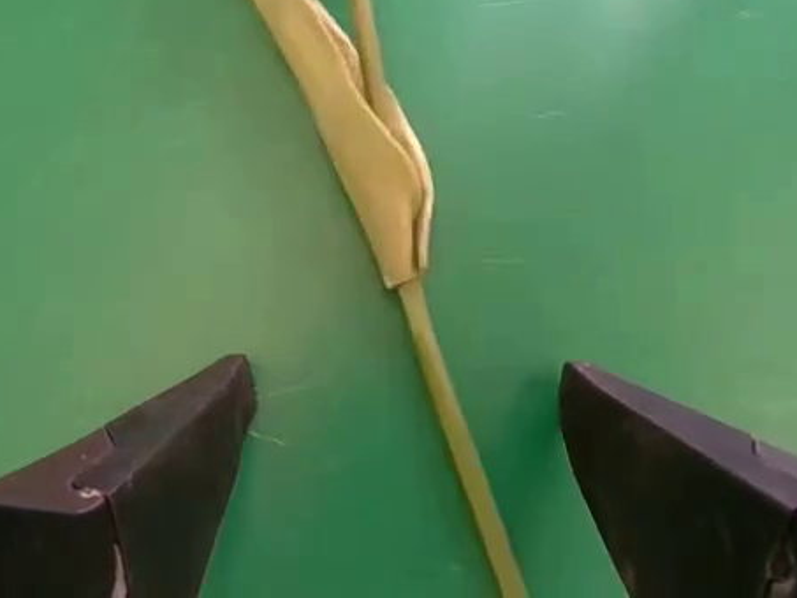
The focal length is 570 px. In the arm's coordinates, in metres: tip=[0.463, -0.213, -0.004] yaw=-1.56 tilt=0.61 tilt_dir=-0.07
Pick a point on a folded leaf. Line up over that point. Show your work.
Folded leaf: pixel (370, 159)
Going straight down, the gripper lands at: (385, 385)
Offset right in the image ~ -0.004 m
Offset up in the image ~ 0.040 m
Image right, in the arm's axes = (cos(yaw), sin(yaw)) = (cos(-1.56), sin(-1.56)) = (0.011, -1.000)
Image up, in the arm's axes = (-sin(yaw), cos(yaw)) = (1.000, 0.011)
Move = offset right * image right + offset up * image up = -0.004 * (0.011, -1.000) + 0.040 * (1.000, 0.011) = (0.040, 0.004) m
New position = tip + move = (0.463, -0.213) + (0.040, 0.004) = (0.503, -0.209) m
Length of the move = sqrt(0.040**2 + 0.004**2) = 0.040 m
Already lined up (within 0.02 m)? 0.040 >= 0.02, so no
